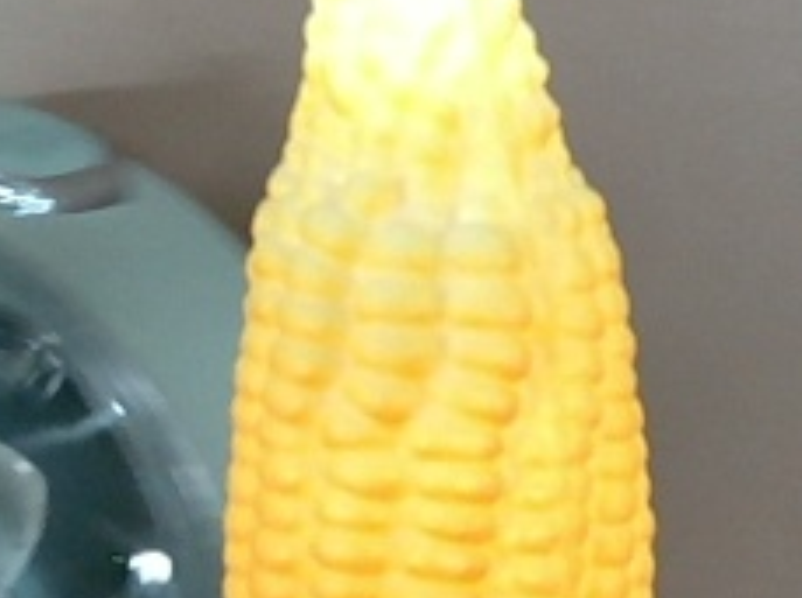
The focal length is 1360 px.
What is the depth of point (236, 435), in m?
0.13
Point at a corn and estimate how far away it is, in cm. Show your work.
Position in the image: (443, 582)
Opposite edges: (229, 512), (649, 512)
Size in pixels = 649 - 229 = 420 px
Physical size ~ 4.1 cm
Distance from the camera = focal length * physical size / size in pixels = 1360 * 4.1 / 420 = 13.3 cm
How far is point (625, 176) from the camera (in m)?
0.44
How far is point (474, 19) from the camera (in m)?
0.13
